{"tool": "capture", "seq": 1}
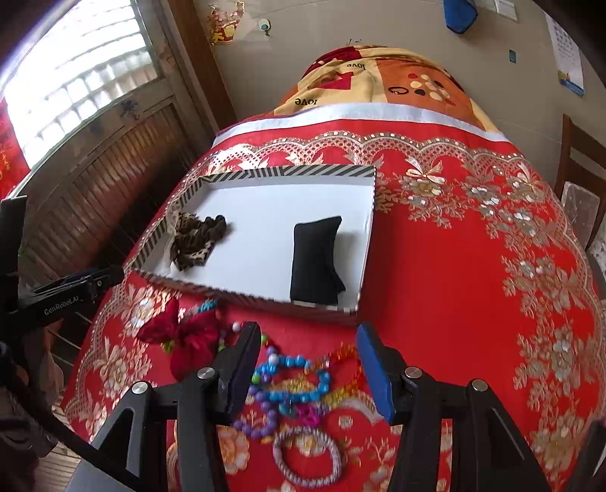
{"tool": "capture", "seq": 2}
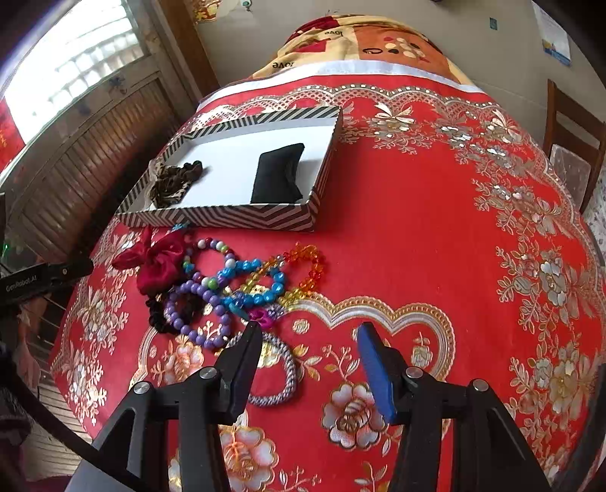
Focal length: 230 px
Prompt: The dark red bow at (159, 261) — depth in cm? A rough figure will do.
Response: 20 centimeters, roughly.

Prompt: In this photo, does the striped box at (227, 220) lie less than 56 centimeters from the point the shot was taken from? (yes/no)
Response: yes

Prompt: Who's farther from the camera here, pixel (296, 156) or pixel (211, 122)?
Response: The farther one is pixel (211, 122).

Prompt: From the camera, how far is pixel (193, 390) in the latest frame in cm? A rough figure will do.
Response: 7 centimeters, roughly.

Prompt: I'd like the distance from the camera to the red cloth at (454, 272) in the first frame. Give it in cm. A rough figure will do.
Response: Its depth is about 22 centimeters.

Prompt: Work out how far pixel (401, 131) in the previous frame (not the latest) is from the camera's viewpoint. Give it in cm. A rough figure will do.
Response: Close to 36 centimeters.

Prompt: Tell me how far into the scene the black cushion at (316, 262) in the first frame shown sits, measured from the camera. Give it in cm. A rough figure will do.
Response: It's about 23 centimeters away.

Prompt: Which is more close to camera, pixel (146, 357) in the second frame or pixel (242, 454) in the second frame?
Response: The nearer one is pixel (242, 454) in the second frame.

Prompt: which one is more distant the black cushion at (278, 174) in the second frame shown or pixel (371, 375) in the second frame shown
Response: Looks like the black cushion at (278, 174) in the second frame shown.

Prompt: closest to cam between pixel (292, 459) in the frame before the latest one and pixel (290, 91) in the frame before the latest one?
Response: The nearer one is pixel (292, 459) in the frame before the latest one.

